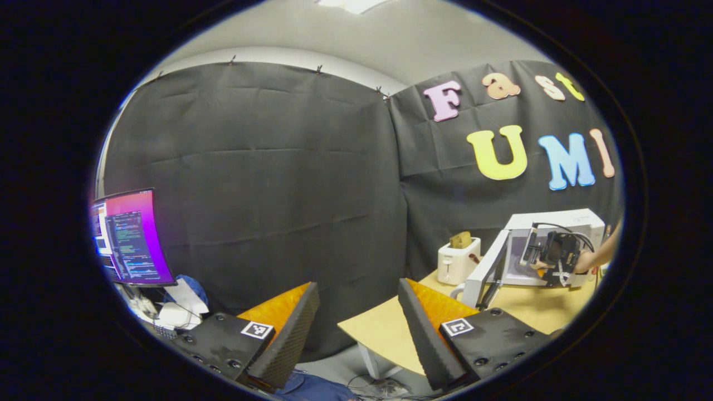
Input: At which pixel can you see the toaster, and how far away, in cm?
Output: x=457, y=259, 57 cm
Input: Give a pixel on the tabletop, and its distance along the optical axis in cm.
Output: x=390, y=334, 38 cm
